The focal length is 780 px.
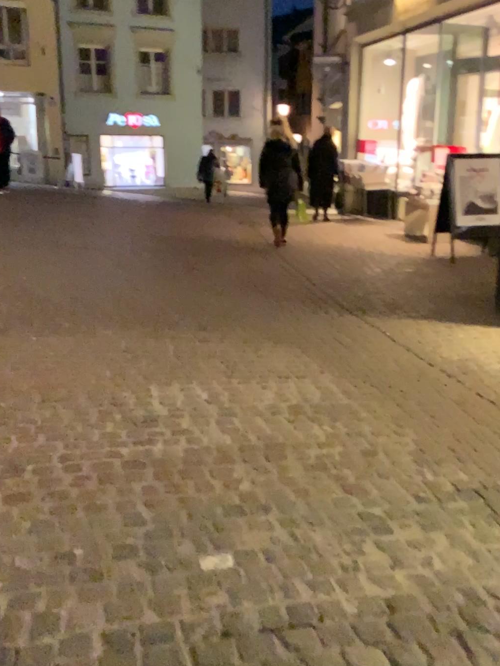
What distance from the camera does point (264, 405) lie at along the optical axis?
3782 mm

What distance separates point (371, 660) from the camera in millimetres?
1915

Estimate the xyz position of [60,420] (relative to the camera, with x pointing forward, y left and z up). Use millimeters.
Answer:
(3509, 838, -388)

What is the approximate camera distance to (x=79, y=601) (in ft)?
7.09

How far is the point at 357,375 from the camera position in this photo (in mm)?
4260

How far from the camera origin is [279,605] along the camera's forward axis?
2.14 meters

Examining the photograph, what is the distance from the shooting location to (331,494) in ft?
9.35

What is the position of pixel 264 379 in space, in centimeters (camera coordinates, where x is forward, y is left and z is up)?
(416, -8, -25)

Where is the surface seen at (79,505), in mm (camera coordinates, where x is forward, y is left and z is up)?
(2730, 588, -596)

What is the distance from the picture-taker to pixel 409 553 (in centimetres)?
243

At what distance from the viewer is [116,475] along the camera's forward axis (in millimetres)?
2972

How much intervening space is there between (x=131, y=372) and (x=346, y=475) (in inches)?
62.0

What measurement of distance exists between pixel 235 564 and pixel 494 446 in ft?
4.96

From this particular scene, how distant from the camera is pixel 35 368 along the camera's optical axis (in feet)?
13.7
